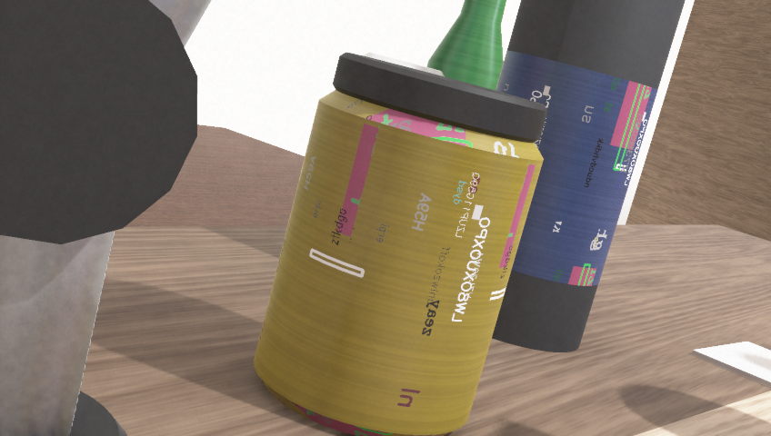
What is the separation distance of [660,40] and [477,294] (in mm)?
240

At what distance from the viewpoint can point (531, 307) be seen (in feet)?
1.78

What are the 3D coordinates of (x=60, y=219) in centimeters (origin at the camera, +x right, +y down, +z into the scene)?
(-6.3, 0.0, 19.3)

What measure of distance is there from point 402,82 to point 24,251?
172mm

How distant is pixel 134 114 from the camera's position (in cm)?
19.3

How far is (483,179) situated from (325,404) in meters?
0.10

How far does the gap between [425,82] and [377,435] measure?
129 mm

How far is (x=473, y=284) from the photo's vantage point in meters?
0.36

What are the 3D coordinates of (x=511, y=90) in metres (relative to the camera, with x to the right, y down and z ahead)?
(0.069, -0.070, 0.546)

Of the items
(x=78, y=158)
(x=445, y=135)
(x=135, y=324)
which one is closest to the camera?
(x=78, y=158)

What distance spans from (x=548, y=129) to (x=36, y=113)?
0.38 meters

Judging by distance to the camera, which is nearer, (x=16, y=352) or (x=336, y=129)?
(x=16, y=352)

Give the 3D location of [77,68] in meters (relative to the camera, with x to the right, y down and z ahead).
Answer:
(-0.058, -0.028, 0.187)

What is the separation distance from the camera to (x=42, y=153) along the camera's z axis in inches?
7.42

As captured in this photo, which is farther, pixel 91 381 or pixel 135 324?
pixel 135 324

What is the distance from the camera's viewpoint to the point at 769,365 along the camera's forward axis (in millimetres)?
651

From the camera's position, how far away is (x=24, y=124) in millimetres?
186

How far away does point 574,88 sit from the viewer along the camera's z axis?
1.721 feet

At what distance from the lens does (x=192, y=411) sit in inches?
13.65

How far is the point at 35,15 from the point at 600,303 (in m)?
0.59

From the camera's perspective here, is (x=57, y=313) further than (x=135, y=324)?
No

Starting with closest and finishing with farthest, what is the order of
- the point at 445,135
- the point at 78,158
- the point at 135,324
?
1. the point at 78,158
2. the point at 445,135
3. the point at 135,324

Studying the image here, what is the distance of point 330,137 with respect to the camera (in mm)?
358
